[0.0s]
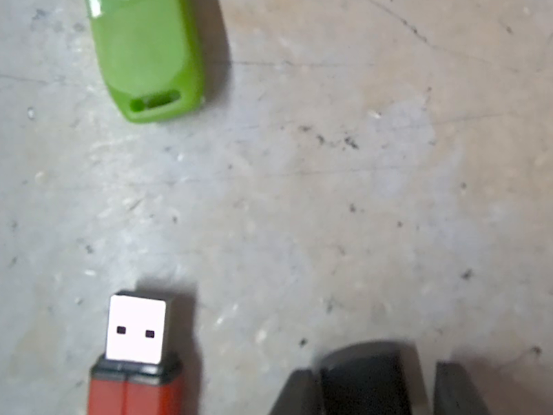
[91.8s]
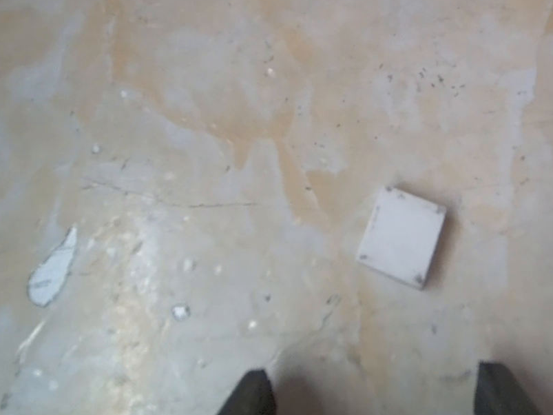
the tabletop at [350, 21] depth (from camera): 0.124m
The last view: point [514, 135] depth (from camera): 0.108m
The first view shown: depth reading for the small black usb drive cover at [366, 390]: 0.098m
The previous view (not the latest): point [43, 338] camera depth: 0.119m
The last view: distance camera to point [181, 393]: 0.113m
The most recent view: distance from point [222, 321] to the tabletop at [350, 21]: 0.079m
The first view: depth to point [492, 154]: 0.092m
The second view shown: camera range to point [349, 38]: 0.123m
